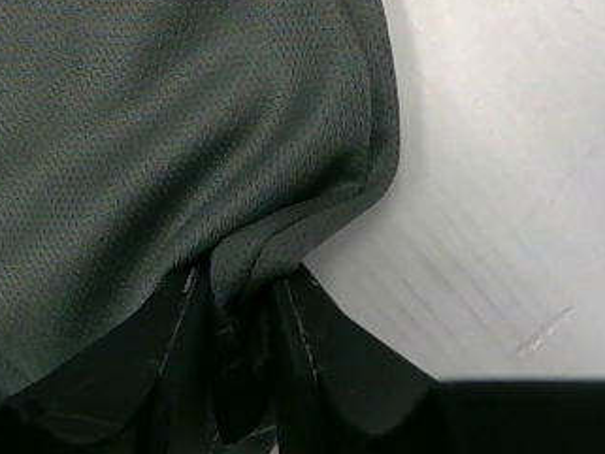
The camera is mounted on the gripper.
Who is nearer to the camera, pixel (178, 422) or pixel (146, 426)?
Pixel (146, 426).
Compute the depth of pixel (325, 240) in camera coordinates. A rough figure will do.
Approximately 14 cm.
Give an estimate of the distance between pixel (178, 422) and pixel (221, 51). A rough figure will do.
Approximately 7 cm.
Distance of pixel (23, 185) from the lens? A rough figure will do.
Approximately 14 cm.
What is the depth value of pixel (221, 51)? A rough figure will do.
Approximately 14 cm.
